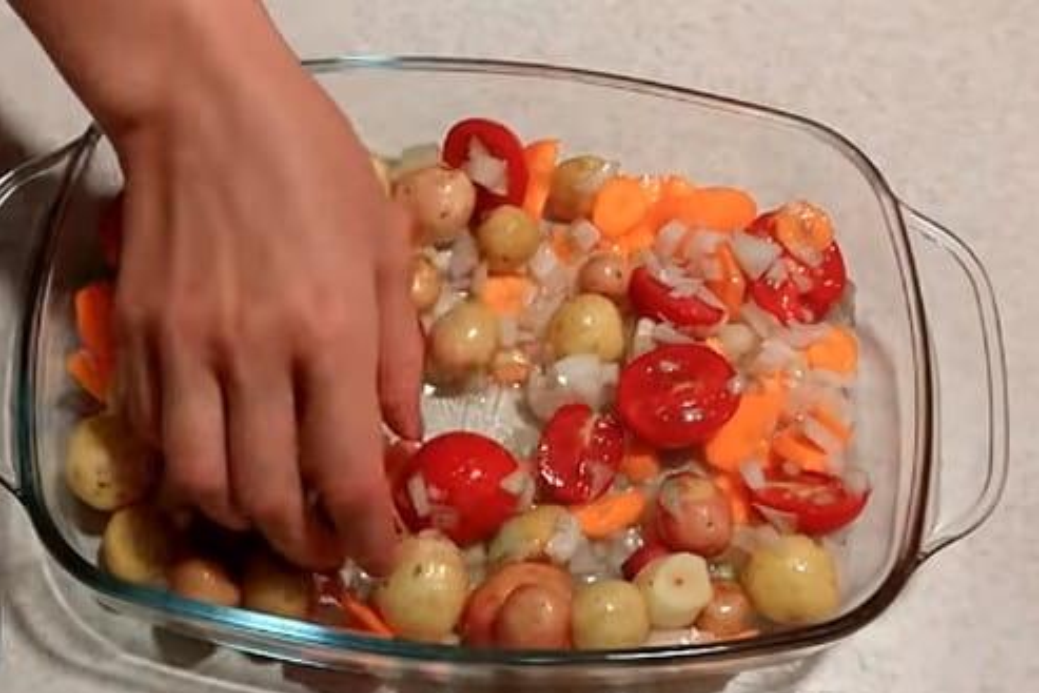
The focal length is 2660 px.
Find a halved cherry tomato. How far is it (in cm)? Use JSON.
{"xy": [677, 394], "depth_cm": 94.3}
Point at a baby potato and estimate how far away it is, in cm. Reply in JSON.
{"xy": [424, 588], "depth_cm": 90.7}
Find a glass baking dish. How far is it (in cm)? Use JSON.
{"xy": [591, 116], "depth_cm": 101.8}
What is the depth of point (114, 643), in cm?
95.4
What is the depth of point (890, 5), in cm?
106.9
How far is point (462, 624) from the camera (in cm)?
92.0
